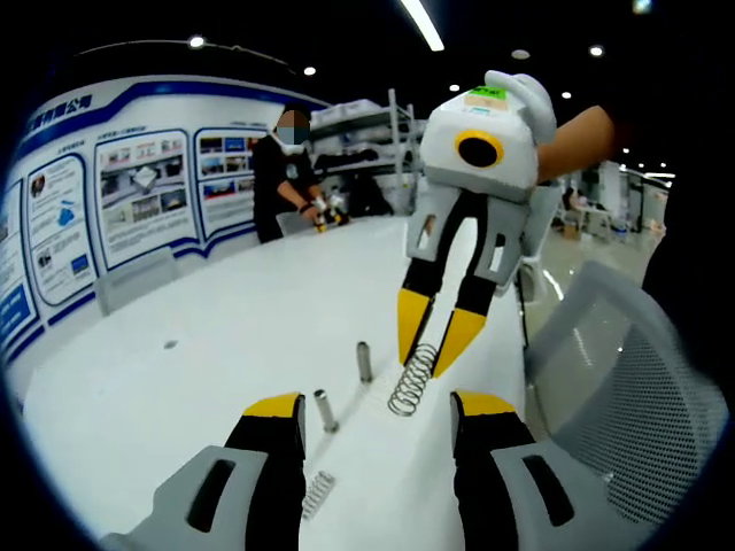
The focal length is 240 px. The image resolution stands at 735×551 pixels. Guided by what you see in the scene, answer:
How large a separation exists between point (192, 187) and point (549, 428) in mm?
2538

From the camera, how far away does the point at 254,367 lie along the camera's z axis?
318 mm

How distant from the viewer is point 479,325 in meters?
0.13

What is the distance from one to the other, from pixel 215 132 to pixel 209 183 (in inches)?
21.00

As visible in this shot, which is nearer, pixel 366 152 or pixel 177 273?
pixel 177 273

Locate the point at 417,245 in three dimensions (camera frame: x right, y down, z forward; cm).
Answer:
(2.9, -2.4, 15.8)

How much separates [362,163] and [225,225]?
59.17 inches

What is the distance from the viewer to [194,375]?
0.29 meters

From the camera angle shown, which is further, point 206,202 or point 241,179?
point 241,179

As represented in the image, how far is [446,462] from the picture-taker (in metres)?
0.17

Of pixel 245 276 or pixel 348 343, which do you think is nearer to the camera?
pixel 348 343

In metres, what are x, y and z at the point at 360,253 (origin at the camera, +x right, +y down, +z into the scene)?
(-0.049, -0.101, 0.864)

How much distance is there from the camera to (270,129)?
7.411 ft

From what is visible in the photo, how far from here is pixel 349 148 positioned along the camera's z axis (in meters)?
2.37

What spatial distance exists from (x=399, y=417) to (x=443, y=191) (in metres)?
0.23

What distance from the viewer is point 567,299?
0.25 m

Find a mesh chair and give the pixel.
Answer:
(643,392)

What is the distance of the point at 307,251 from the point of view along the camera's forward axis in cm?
95.9
